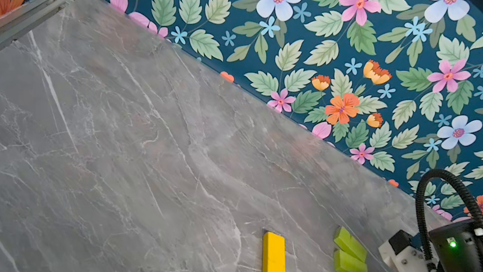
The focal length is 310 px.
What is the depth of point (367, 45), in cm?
57.4
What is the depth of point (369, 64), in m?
0.593
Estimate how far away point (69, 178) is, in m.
0.346
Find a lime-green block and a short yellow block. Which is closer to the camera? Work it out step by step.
Lime-green block: pixel (344, 241), depth ~ 50.8 cm
Short yellow block: pixel (274, 243), depth ~ 43.2 cm
Comparison: 43.2 < 50.8
Closer to the camera: short yellow block
